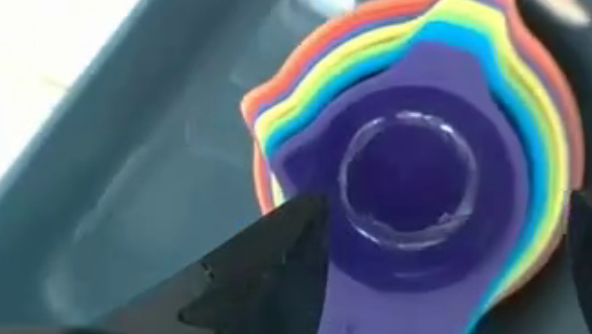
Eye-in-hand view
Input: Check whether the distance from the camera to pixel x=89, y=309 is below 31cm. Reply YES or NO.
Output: YES
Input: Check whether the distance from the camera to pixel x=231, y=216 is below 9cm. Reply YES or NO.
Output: NO
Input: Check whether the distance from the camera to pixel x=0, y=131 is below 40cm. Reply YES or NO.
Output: YES
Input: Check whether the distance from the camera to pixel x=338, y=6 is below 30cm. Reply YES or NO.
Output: YES
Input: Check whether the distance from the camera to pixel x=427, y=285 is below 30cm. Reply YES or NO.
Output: YES
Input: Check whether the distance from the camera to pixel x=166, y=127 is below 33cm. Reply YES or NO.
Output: YES
